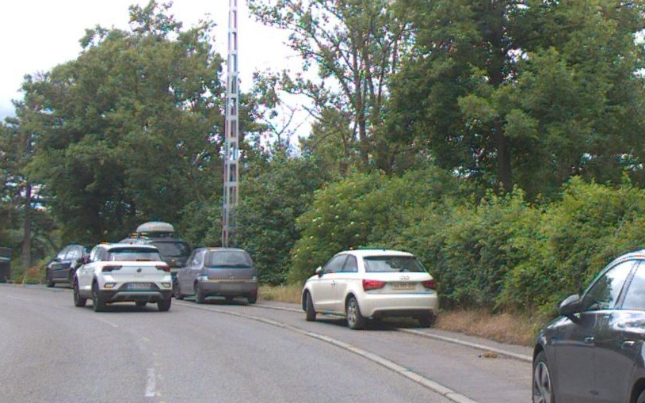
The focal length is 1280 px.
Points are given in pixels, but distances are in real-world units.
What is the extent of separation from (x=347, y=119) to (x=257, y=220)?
9.44m

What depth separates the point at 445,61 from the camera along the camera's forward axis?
28188mm

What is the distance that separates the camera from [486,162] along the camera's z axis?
30.3m

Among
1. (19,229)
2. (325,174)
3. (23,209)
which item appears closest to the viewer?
(325,174)

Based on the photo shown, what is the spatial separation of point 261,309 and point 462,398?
61.8 feet

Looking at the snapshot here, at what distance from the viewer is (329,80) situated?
50.4 metres

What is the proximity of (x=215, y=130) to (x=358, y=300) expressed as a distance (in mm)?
20268

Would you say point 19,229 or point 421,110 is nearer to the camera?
point 421,110

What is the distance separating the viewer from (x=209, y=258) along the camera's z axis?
34.2 metres

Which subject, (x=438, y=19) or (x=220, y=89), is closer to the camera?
(x=438, y=19)

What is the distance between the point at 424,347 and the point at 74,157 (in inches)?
1076

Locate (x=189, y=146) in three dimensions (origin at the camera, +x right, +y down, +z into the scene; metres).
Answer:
(-4.43, -1.75, 43.77)

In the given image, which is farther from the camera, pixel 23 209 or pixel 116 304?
pixel 23 209

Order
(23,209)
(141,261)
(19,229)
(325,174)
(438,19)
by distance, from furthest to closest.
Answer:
1. (19,229)
2. (23,209)
3. (325,174)
4. (141,261)
5. (438,19)

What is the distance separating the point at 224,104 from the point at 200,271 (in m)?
9.85

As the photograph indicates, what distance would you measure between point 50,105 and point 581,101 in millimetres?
27234

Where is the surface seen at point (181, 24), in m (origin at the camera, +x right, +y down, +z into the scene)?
(-5.29, -6.35, 48.97)

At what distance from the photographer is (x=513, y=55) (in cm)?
3090

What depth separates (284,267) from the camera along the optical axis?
122 ft

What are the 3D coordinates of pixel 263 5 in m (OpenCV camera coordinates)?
(-2.18, -6.96, 48.30)

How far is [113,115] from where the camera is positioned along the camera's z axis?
4241 centimetres

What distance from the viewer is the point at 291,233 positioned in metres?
37.8

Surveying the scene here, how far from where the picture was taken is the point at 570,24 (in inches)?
1142
